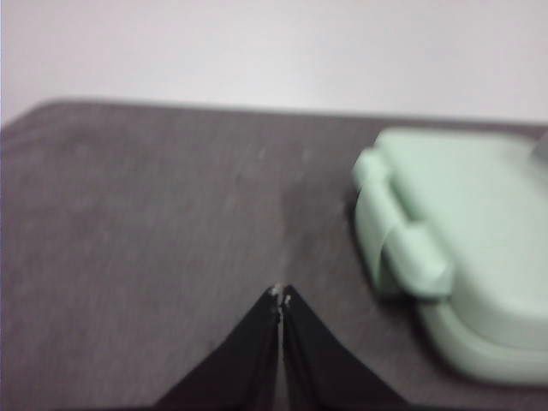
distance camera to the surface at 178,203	42 cm
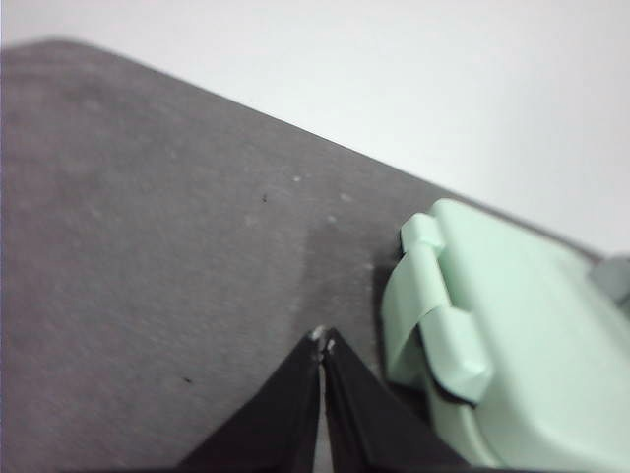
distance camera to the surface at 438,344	25 cm
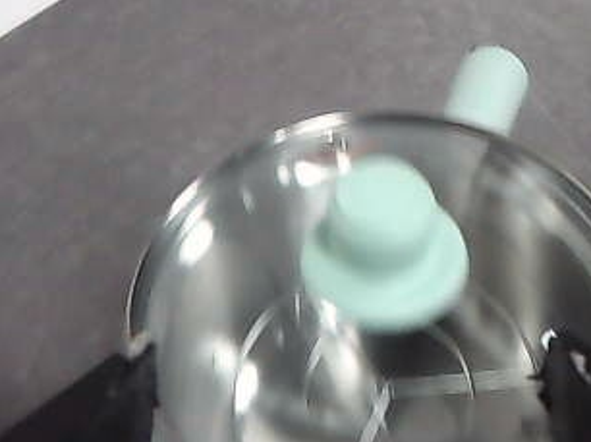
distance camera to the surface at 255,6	63 cm
